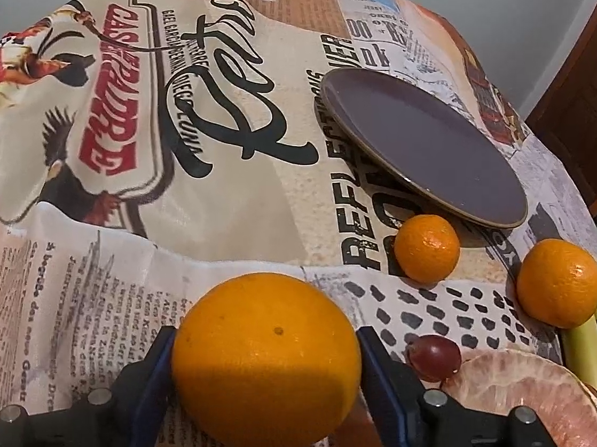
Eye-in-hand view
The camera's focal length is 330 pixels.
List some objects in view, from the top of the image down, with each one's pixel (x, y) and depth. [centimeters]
1. gray oval plate: [421, 140], 24.1 cm
2. red grape: [434, 358], 13.0 cm

